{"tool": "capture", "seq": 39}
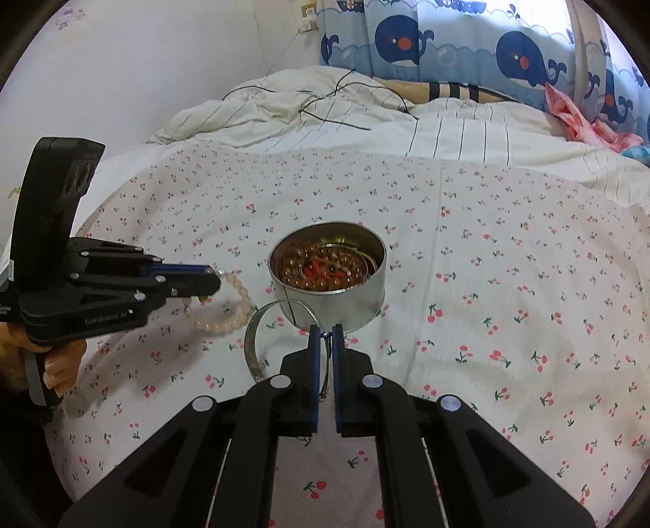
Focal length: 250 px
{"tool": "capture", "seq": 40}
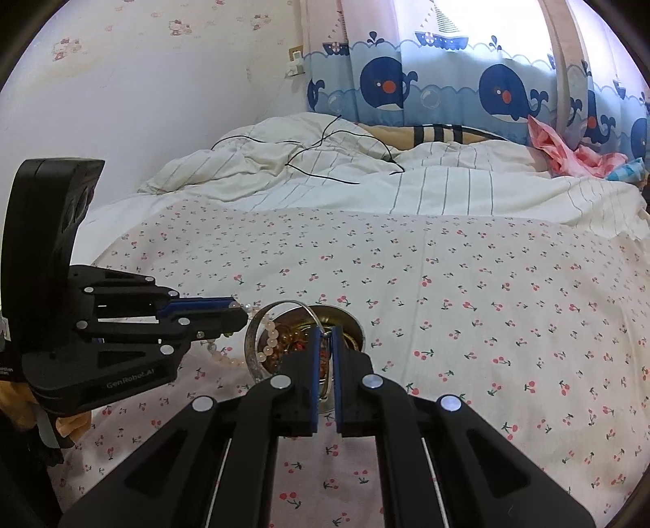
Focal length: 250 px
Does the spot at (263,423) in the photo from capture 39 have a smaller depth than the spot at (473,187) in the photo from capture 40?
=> Yes.
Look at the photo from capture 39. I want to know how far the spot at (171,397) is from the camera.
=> Approx. 16.1 cm.
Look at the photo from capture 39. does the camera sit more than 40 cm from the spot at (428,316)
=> No.
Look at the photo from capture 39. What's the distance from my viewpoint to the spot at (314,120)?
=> Approx. 66.0 cm.
